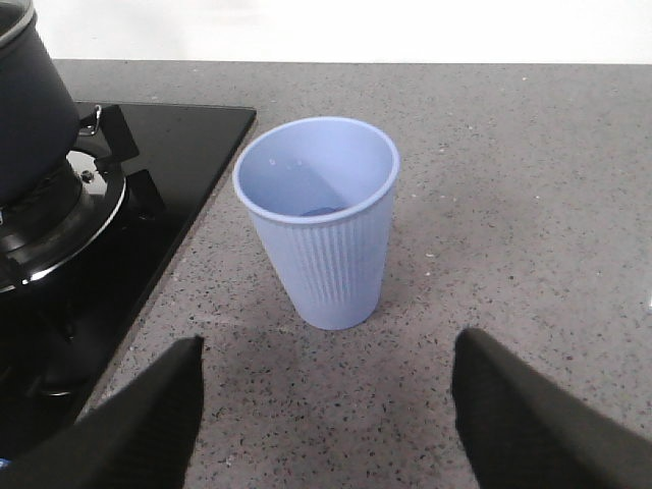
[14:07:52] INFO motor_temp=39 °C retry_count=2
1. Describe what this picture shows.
A light blue ribbed cup stands on a speckled countertop beside a black stove with a dark pot on it, with two blurry dark gripper fingers in the foreground.
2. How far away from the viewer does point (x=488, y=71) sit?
Approximately 48.8 centimetres
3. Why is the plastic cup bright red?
It isn't red; it's light blue.
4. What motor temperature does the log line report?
The log line reports a motor temperature of 39 °C.
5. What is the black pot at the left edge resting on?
A black stove burner
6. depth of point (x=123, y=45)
Approximately 59.0 centimetres
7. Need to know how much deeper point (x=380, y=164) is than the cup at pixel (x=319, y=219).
Approximately 4.1 centimetres
